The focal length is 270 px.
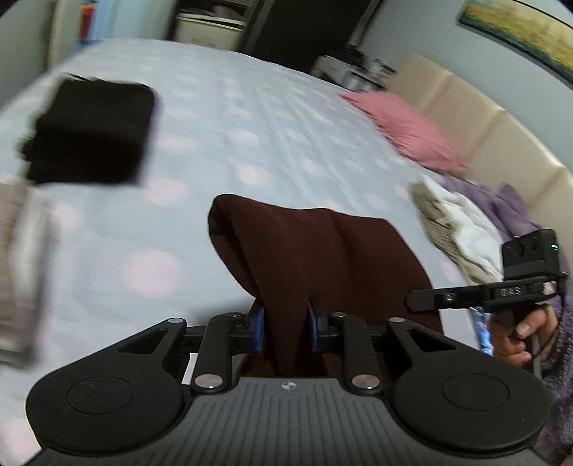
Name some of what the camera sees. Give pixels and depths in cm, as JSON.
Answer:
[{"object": "folded black garment", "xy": [89, 132], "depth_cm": 27.4}, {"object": "cream headboard", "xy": [501, 143], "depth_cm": 99.3}, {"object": "maroon garment", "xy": [322, 257], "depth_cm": 16.3}, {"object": "bed", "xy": [229, 118], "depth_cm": 63.8}, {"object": "pink pillow", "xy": [404, 129], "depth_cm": 113.1}]

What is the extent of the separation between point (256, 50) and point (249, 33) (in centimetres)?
19.3

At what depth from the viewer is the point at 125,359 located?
6.3 centimetres

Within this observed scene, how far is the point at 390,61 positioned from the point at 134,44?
1.959m

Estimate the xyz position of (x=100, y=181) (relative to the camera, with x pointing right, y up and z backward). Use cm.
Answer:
(-29.4, 9.2, -33.8)

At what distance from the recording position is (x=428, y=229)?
68.2 cm

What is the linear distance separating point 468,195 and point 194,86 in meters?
1.146

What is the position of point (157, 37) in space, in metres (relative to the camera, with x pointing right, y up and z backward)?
(-1.127, 1.758, -1.610)

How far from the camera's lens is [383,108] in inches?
49.82

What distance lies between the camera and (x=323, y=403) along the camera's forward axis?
0.054m

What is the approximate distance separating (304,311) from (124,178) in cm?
36.9

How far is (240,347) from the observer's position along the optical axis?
93 millimetres

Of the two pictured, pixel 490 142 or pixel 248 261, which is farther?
pixel 490 142

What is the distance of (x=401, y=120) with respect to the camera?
1.169 metres

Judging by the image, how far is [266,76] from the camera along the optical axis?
1082 mm

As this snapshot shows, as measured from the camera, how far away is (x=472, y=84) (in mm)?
1169

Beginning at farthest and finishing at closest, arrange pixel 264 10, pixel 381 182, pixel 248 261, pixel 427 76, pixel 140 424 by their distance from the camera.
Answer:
pixel 264 10, pixel 427 76, pixel 381 182, pixel 248 261, pixel 140 424

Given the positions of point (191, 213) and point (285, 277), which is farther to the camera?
point (191, 213)
